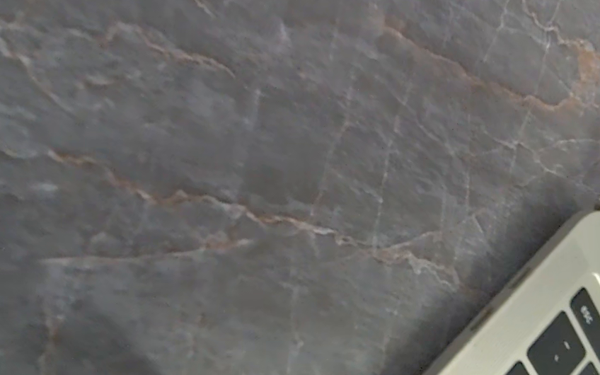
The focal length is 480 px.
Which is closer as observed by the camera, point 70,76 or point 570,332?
point 70,76

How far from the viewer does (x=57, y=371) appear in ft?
0.330

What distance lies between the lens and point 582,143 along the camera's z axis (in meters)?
0.129

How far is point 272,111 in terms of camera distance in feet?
0.353

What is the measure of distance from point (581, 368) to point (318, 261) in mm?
82

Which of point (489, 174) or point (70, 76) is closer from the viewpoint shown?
point (70, 76)

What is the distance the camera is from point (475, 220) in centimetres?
12.1

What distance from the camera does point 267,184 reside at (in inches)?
4.24

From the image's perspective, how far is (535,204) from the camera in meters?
0.125

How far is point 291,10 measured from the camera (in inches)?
4.25

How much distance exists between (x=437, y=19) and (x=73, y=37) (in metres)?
0.078

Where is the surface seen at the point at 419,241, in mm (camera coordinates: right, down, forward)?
(31, 13, 117)

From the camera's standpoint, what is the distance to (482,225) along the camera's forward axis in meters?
0.121

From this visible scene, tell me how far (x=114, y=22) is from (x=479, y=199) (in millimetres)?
90

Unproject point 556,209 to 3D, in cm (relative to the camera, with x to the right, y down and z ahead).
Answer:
(7.5, 0.6, 12.7)

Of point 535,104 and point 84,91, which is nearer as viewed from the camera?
point 84,91

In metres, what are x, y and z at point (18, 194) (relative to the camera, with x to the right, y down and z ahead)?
(-0.048, 0.001, 0.098)

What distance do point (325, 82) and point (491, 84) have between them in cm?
4.6

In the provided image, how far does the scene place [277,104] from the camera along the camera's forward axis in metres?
0.108

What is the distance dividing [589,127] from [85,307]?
13.4cm
